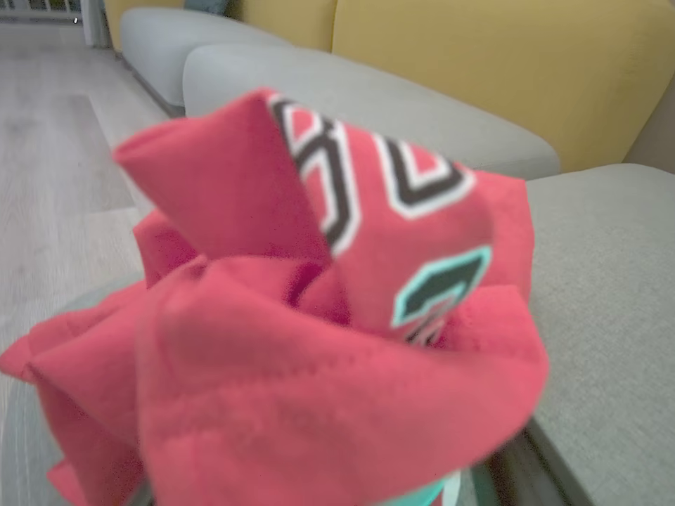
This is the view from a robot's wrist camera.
point [455, 26] observed depth - 39.5 inches.
depth of point [332, 88] - 34.4 inches.
measured depth of point [11, 40] - 107.1 inches.
d(point [409, 122], point [93, 190]) - 38.2 inches.
